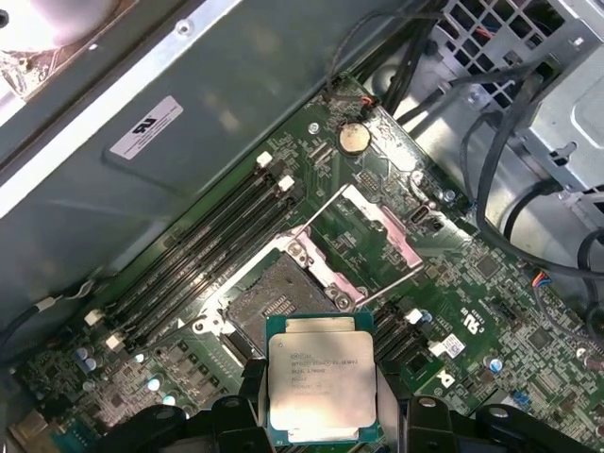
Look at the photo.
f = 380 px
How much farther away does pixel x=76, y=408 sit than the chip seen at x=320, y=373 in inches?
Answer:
Looks like 3.9 inches.
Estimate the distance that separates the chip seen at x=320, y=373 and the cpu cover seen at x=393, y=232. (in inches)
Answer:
5.0 inches
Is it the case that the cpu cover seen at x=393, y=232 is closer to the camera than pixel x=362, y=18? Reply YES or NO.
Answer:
NO
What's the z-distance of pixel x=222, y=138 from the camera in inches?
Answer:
I'd say 8.0 inches.
